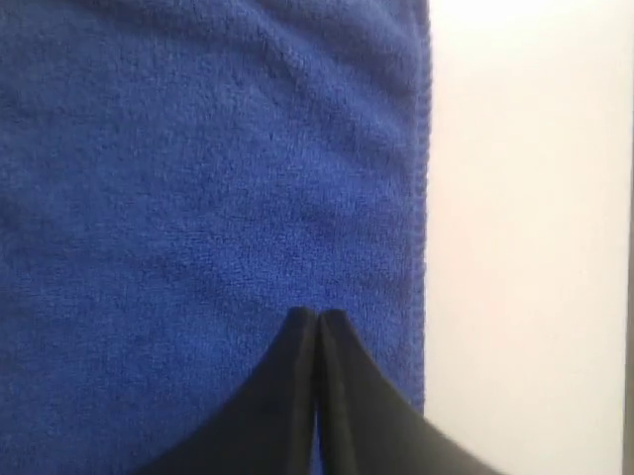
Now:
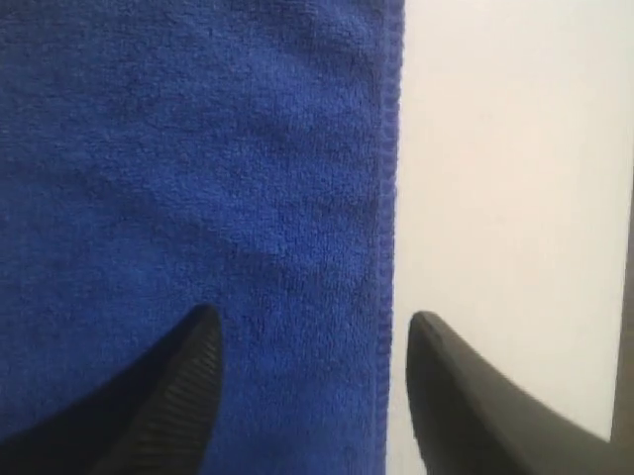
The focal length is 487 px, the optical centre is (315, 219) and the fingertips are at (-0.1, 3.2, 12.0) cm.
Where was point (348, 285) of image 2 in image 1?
[386, 352]
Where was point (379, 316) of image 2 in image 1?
[413, 380]
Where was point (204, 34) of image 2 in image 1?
[266, 138]
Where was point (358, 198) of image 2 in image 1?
[393, 274]
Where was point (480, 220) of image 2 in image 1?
[499, 291]
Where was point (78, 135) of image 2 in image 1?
[160, 226]
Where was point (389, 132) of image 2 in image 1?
[419, 216]
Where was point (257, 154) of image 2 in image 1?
[307, 238]
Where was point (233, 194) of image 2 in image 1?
[287, 273]
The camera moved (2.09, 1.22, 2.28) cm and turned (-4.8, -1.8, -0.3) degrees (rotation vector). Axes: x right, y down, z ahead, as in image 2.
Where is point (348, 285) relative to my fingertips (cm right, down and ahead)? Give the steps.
In image 1: (386, 352)
Lens distortion: small
With the camera's turn undone = (386, 352) rotated by (4.8, 1.8, 0.3) degrees = (400, 310)
Disparity in x = 400 − 348 = 52 px
Pixels from centre = 400 − 315 = 85 px
Depth = (focal length × move right − pixels from centre × move ahead) ÷ disparity = (487 × 2.09 − 85 × 2.28) ÷ 52 = (1017.83 − 193.8) ÷ 52 = 824.03 ÷ 52 = 15.8 cm
Right of the camera = (x − centre x) × depth ÷ focal length = (348 − 315) × 15.8 ÷ 487 = 1.1 cm
Down from the camera = (y − centre y) × depth ÷ focal length = (285 − 219) × 15.8 ÷ 487 = 2.1 cm
From the fingertips = (right, down, depth) − fingertips = (1.1, 2.1, 15.8) − (-0.1, 3.2, 12.0) = (1.2, -1.1, 3.8) cm
Between the fingers? no
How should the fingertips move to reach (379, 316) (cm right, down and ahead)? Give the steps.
In image 1: (413, 380)
Lens distortion: small
With the camera's turn undone = (413, 380) rotated by (4.8, 1.8, 0.3) degrees = (426, 337)
Disparity in x = 426 − 379 = 47 px
Pixels from centre = 426 − 315 = 111 px
Depth = (focal length × move right − pixels from centre × move ahead) ÷ disparity = (487 × 2.09 − 111 × 2.28) ÷ 47 = (1017.83 − 253.08) ÷ 47 = 764.75 ÷ 47 = 16.3 cm
Right of the camera = (x − centre x) × depth ÷ focal length = (379 − 315) × 16.3 ÷ 487 = 2.1 cm
Down from the camera = (y − centre y) × depth ÷ focal length = (316 − 219) × 16.3 ÷ 487 = 3.2 cm
From the fingertips = (right, down, depth) − fingertips = (2.1, 3.2, 16.3) − (-0.1, 3.2, 12.0) = (2.2, 0.0, 4.3) cm
Between the fingers? no
